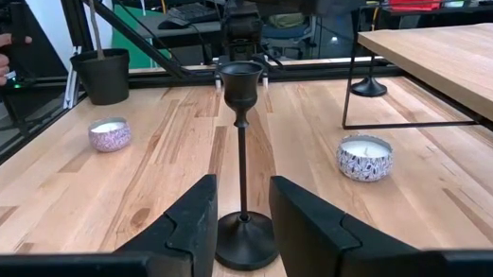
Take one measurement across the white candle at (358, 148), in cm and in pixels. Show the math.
Real span ≈ 5.0 cm
Edges: (343, 148), (387, 148)
Span in the image = 387 − 343 = 44 px
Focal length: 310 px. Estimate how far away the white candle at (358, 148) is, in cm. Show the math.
Depth = focal length × real span / span in the image = 310 × 5.0 / 44 = 35.2 cm
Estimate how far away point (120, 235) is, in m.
0.312
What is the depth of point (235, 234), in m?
0.287
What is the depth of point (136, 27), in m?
0.814
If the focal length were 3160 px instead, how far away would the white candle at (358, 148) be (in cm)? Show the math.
Depth = focal length × real span / span in the image = 3160 × 5.0 / 44 = 359.1 cm
